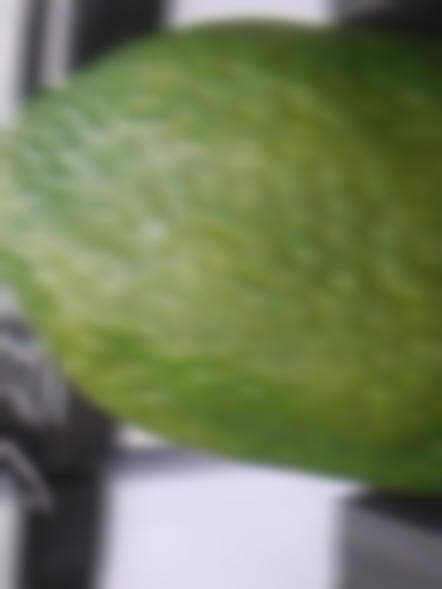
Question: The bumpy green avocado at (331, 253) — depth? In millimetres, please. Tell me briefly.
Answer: 106mm from the camera.

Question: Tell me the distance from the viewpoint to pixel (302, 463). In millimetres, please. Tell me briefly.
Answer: 123mm or so.

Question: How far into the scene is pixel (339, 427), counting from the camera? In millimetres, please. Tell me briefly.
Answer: 113mm from the camera.

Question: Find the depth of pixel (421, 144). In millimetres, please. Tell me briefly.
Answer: About 107mm.

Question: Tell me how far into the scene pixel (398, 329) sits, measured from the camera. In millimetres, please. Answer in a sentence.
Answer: That's 106mm.

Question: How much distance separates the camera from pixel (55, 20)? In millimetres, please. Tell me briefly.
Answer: Approximately 1019mm.

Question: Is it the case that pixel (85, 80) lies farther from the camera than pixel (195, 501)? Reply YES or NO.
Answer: NO

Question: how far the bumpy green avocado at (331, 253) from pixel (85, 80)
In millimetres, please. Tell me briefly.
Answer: About 48mm, straight-line.

